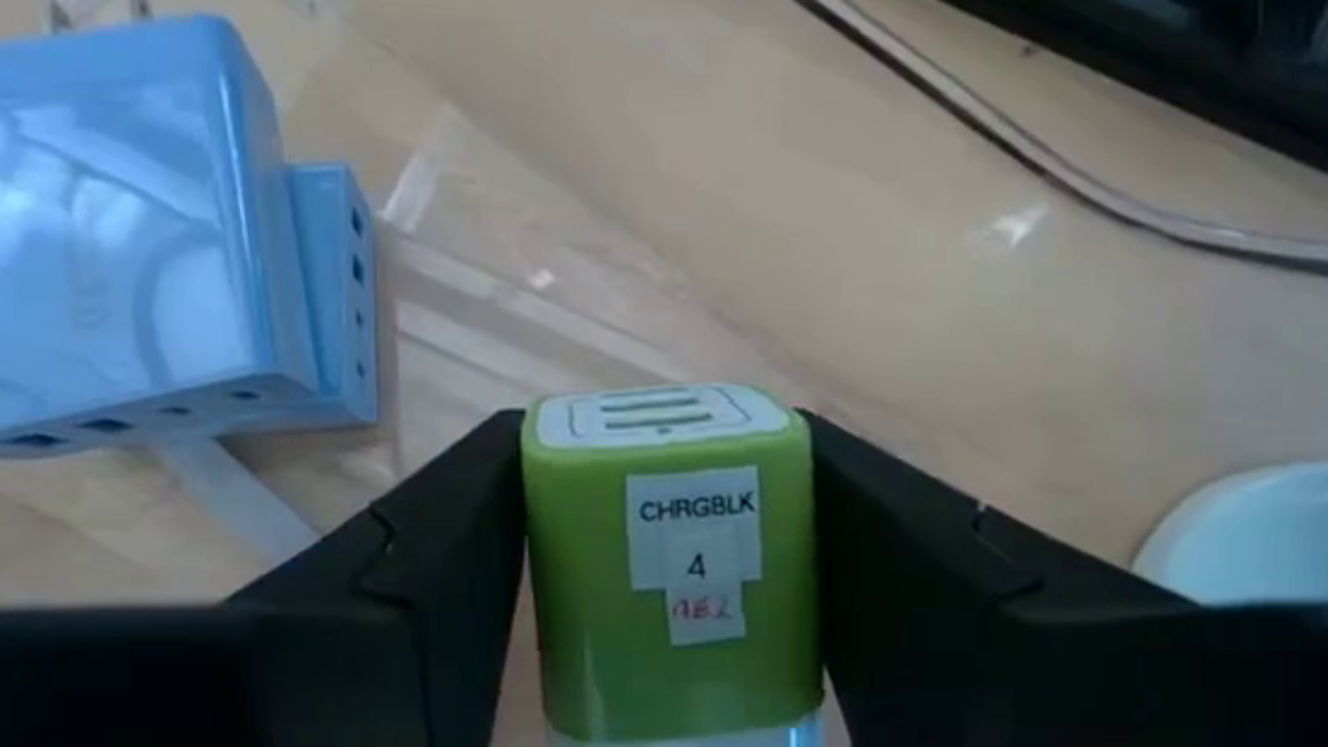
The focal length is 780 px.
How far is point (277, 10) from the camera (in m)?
0.184
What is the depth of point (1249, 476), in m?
0.156
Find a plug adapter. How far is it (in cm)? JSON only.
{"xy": [140, 263], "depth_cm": 10.9}
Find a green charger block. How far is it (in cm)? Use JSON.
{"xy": [668, 471], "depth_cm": 8.2}
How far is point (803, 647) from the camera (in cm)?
8.3
